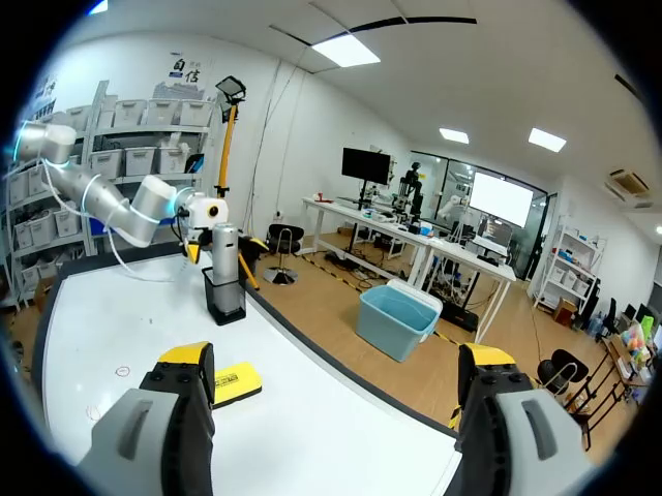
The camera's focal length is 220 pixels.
<question>How far is the surface at (327, 348) from me, looking through this camera? Measure in m.</question>
<answer>1.40</answer>
<question>How far does the surface at (486, 188) sit from the surface at (512, 311)? Measure in m.</question>
<answer>1.98</answer>
<question>Say whether the surface at (512, 311) sits closer to the lens than the surface at (426, 160) does.</question>
<answer>yes</answer>
<question>How far does the surface at (491, 190) lie from the point of view of this shot? Measure in m.</question>
<answer>1.56</answer>
<question>In terms of distance to the camera, which is greater: the surface at (304, 191) or the surface at (263, 114)?</question>
<answer>surface at (304, 191)</answer>
